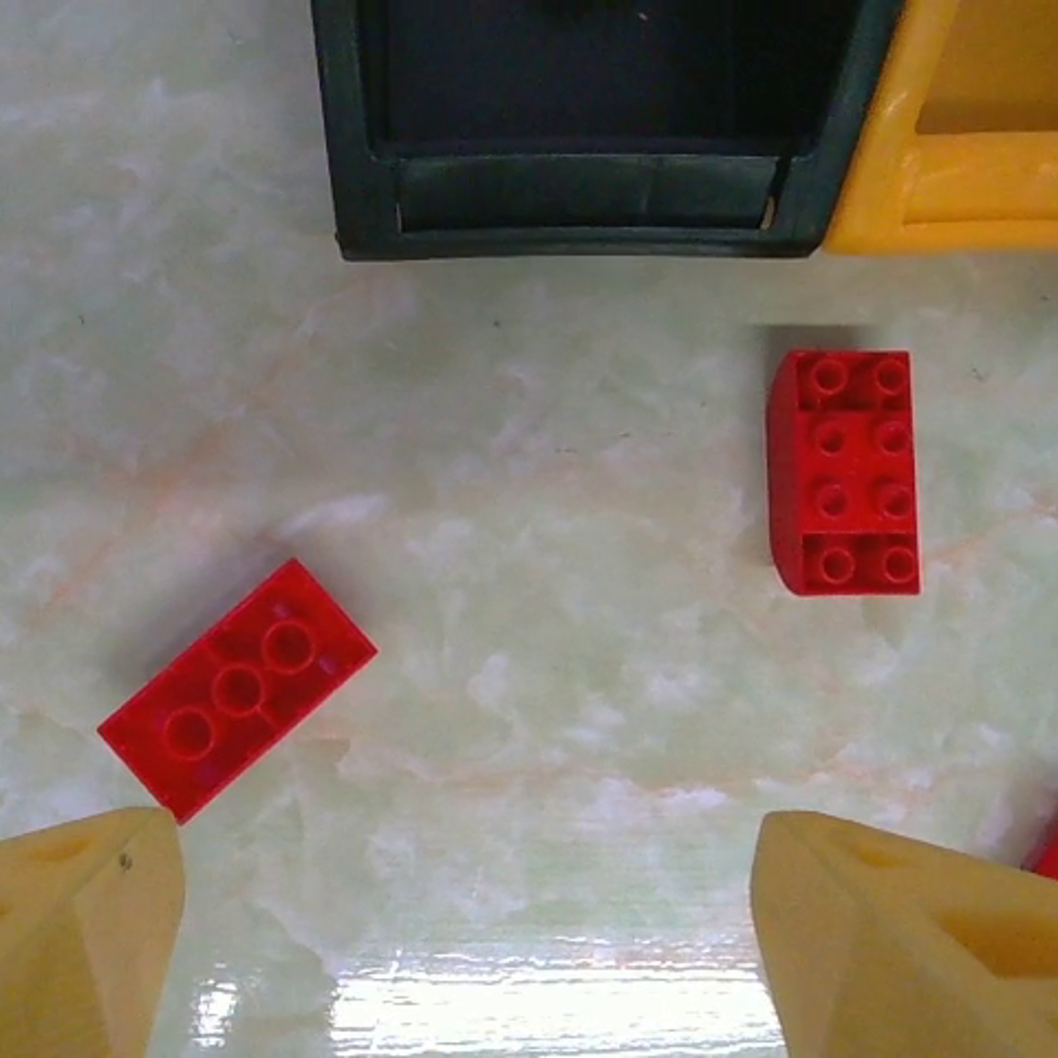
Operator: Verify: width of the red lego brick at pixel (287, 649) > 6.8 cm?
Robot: no
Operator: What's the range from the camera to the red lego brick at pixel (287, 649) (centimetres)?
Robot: ~21.5 cm
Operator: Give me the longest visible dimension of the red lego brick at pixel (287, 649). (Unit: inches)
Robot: ~2.5 in
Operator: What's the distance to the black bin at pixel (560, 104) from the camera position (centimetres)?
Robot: ~24.4 cm
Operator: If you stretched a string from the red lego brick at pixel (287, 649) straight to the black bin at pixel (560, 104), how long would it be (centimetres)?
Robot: ~16.8 cm
